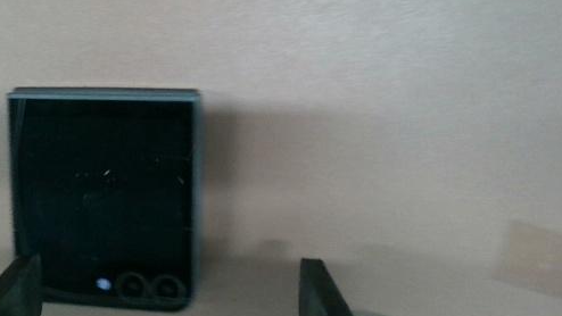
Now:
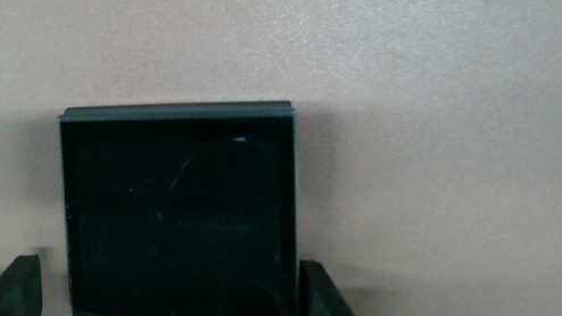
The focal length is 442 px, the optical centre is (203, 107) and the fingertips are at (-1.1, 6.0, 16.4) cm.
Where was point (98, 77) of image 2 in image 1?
[45, 62]
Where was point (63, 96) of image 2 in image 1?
[14, 76]
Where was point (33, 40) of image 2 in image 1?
out of view
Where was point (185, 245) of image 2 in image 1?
[104, 203]
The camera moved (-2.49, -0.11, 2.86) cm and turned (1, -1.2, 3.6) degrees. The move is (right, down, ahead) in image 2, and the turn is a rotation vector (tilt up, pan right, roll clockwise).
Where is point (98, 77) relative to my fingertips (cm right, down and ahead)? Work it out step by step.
In image 1: (45, 62)
Lens distortion: small
Corrected for the turn = (45, 62) rotated by (-1, 1.2, -3.6) degrees = (53, 80)
Disparity in x = 53 - 98 = -45 px
Pixels from centre = 53 - 203 = -150 px
Depth = (focal length × move right - pixels from centre × move ahead) / disparity = (442 × (-2.49) - (-150) × 2.86) / (-45) = (-1100.58 - (-429)) / (-45) = -671.58 / (-45) = 14.9 cm
Right of the camera = (x - centre x) × depth / focal length = (98 - 203) × 14.9 / 442 = -3.5 cm
Down from the camera = (y - centre y) × depth / focal length = (77 - 107) × 14.9 / 442 = -1.0 cm
Offset = (right, down, depth) - fingertips = (-3.5, -1.0, 14.9) - (-1.1, 6.0, 16.4) = (-2.4, -7.0, -1.5) cm
Would closing now pinch that exact spot? no
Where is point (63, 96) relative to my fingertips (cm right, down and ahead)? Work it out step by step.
In image 1: (14, 76)
Lens distortion: small
Corrected for the turn = (14, 76) rotated by (-1, 1.2, -3.6) degrees = (24, 95)
Disparity in x = 24 - 63 = -39 px
Pixels from centre = 24 - 203 = -179 px
Depth = (focal length × move right - pixels from centre × move ahead) / disparity = (442 × (-2.49) - (-179) × 2.86) / (-39) = (-1100.58 - (-511.94)) / (-39) = -588.64 / (-39) = 15.1 cm
Right of the camera = (x - centre x) × depth / focal length = (63 - 203) × 15.1 / 442 = -4.8 cm
Down from the camera = (y - centre y) × depth / focal length = (96 - 107) × 15.1 / 442 = -0.4 cm
Offset = (right, down, depth) - fingertips = (-4.8, -0.4, 15.1) - (-1.1, 6.0, 16.4) = (-3.7, -6.4, -1.3) cm
Would closing now pinch that exact spot? no
